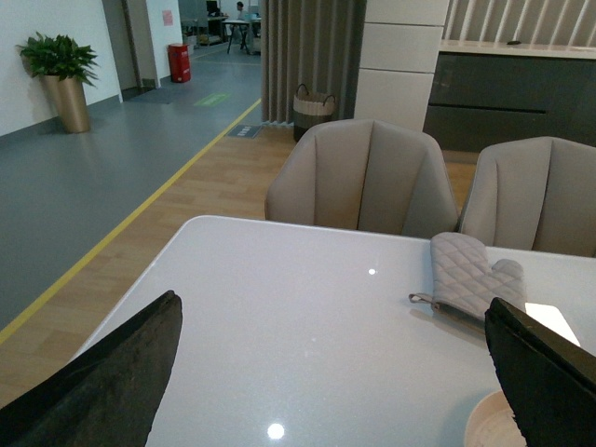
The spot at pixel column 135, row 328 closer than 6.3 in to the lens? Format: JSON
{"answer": true}
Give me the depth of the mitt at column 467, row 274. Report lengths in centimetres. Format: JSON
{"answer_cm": 64.3}
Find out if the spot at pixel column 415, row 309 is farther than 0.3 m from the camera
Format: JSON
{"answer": true}
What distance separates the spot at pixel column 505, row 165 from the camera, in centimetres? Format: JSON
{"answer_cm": 84.3}
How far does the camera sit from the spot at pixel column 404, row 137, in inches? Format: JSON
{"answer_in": 33.4}
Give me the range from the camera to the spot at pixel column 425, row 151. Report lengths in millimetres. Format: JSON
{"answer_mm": 842}
